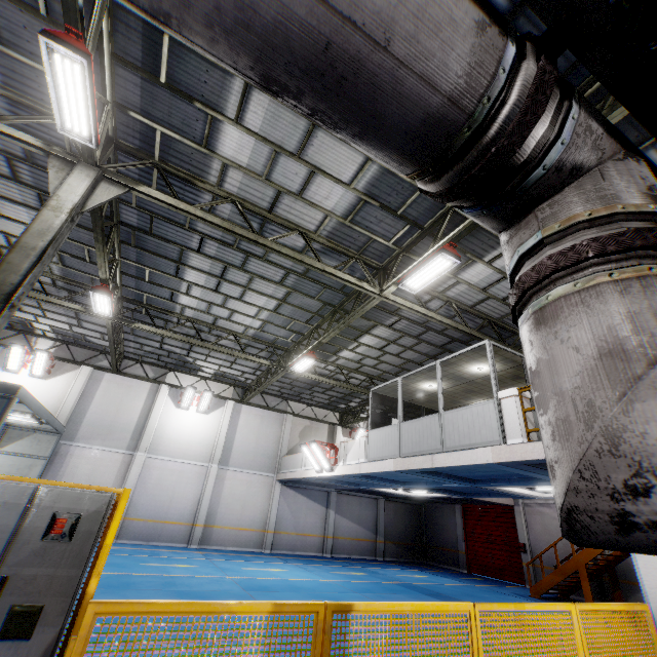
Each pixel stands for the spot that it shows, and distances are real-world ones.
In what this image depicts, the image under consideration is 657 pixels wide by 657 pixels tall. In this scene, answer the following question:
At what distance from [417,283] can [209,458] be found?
16.9 meters

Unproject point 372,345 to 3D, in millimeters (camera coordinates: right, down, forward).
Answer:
(2005, 778, 15094)

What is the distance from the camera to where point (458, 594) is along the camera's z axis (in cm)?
1316

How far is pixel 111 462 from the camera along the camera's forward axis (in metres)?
17.2

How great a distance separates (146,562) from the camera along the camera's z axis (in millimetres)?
12406

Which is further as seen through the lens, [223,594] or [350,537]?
[350,537]

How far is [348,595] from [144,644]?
7.28 m

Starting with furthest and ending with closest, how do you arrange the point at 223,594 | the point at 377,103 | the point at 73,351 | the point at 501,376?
the point at 73,351, the point at 501,376, the point at 223,594, the point at 377,103

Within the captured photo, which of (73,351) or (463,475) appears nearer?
(463,475)

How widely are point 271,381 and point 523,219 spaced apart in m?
16.8

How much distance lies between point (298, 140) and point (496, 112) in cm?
715

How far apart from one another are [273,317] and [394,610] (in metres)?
11.3

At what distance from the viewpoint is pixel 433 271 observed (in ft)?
26.7

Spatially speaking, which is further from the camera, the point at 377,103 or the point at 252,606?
the point at 252,606

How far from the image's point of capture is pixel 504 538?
19.2 m

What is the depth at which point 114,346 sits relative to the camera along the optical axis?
51.5 feet

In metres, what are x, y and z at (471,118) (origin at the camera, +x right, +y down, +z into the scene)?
(0.41, -0.60, 0.93)

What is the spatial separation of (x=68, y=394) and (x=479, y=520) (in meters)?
25.2

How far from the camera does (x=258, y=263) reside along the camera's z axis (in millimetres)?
10836

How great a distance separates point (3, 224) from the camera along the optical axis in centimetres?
1045

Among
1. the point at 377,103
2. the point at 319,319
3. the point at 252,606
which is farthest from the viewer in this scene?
the point at 319,319

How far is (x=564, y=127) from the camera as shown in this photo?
3.27ft

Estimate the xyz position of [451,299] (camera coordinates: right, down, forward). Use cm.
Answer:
(424, -101, 1137)
